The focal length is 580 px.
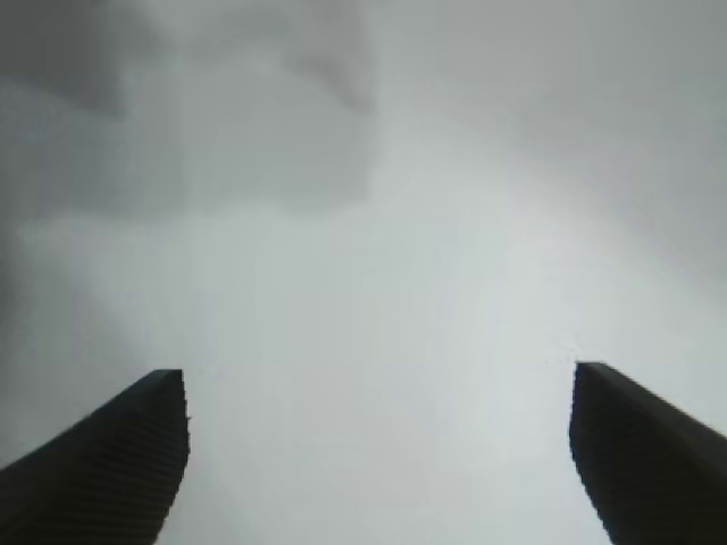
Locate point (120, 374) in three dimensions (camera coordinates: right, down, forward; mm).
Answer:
(-123, 57, 292)

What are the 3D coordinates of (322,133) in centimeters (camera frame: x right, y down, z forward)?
(-2.0, -5.5, 25.5)

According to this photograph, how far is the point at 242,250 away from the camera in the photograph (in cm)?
27.0

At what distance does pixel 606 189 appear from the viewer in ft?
0.787

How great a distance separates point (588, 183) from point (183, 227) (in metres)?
0.181

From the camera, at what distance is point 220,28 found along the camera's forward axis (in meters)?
0.254

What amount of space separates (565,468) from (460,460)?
1.82 inches

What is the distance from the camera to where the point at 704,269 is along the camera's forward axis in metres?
0.240

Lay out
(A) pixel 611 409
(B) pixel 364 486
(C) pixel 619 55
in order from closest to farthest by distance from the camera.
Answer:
(A) pixel 611 409
(C) pixel 619 55
(B) pixel 364 486

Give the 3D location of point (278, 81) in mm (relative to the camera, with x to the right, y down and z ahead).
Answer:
(-39, -78, 254)

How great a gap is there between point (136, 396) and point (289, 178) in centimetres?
16.8

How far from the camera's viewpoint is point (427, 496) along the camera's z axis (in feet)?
0.909

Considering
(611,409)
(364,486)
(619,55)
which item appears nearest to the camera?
(611,409)

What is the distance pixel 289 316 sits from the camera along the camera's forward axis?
0.893ft

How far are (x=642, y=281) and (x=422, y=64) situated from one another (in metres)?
0.129

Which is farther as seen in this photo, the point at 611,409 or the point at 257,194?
the point at 257,194

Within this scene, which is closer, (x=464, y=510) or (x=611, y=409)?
(x=611, y=409)

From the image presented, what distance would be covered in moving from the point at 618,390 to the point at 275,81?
0.659ft

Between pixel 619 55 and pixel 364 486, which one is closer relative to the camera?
pixel 619 55

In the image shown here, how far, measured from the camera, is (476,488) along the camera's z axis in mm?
273

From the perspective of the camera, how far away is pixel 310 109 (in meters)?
0.254

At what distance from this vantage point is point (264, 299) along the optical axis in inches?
10.74

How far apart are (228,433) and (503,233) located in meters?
0.164
